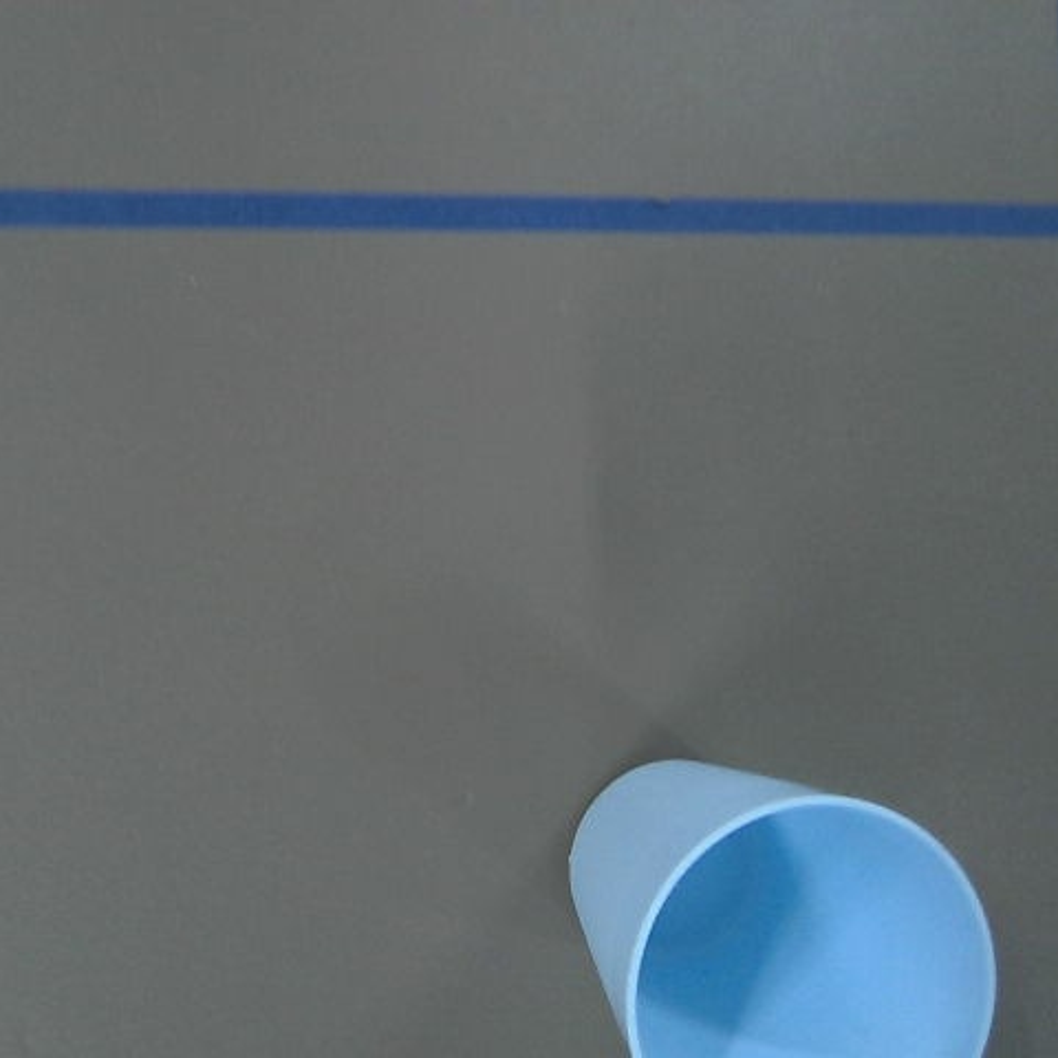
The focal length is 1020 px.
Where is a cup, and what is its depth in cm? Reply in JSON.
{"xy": [763, 915], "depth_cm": 27.5}
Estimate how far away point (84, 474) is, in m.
0.265
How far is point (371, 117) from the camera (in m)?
0.276
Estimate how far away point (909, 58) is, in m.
0.300
